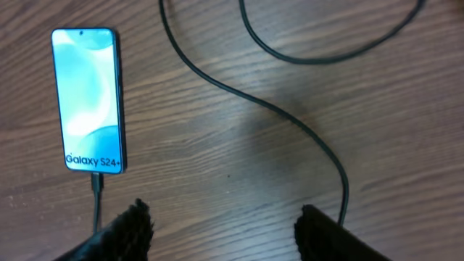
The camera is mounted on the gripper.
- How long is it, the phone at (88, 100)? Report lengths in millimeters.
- 155 mm.
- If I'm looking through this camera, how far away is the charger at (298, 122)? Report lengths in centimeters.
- 22.9 cm.
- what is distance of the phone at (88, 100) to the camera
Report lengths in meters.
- 0.254 m.
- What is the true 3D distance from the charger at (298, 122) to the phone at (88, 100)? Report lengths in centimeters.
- 22.3 cm.
